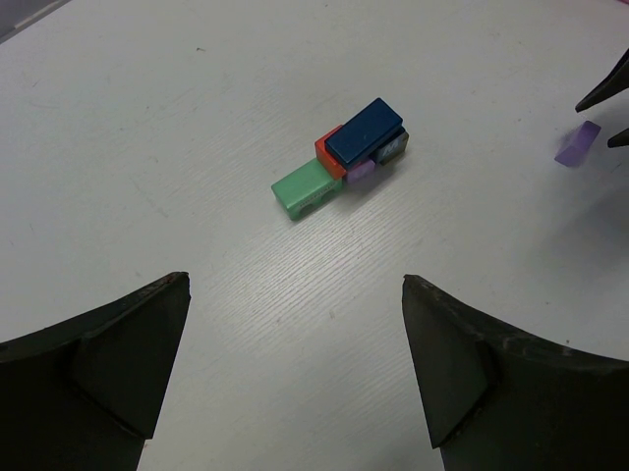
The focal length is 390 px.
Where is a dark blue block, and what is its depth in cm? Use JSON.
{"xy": [376, 123], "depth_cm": 31.0}
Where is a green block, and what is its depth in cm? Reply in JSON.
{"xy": [309, 186], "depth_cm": 35.1}
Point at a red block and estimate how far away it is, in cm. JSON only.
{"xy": [328, 162], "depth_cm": 33.0}
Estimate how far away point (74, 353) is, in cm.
7.8
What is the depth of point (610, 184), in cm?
35.3
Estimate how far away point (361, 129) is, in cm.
31.0
